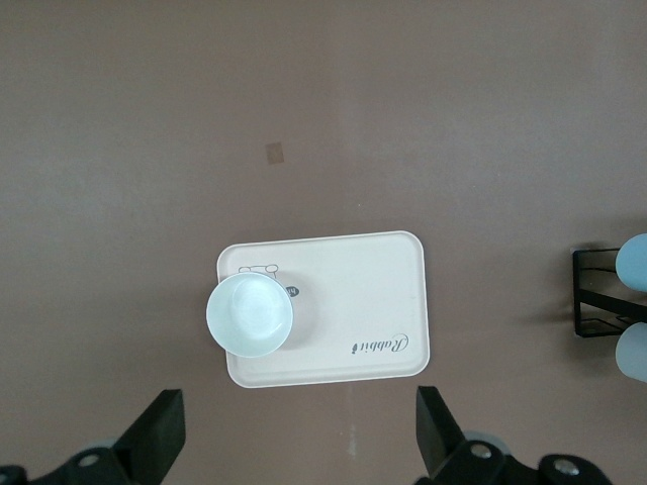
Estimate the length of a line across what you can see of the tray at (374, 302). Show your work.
True size: about 22.2 cm
Edge pixels: (318, 237), (329, 382)
Apparent size = sqrt((329 - 318)^2 + (382 - 237)^2) = 145 px
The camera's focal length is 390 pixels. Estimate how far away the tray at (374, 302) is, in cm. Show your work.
Depth = focal length * true size / apparent size = 390 * 22.2 / 145 = 59.7 cm
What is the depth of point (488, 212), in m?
0.577
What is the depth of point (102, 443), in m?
0.612
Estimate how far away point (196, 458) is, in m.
0.612
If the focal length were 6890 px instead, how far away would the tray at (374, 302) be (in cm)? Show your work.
Depth = focal length * true size / apparent size = 6890 * 22.2 / 145 = 1054.9 cm
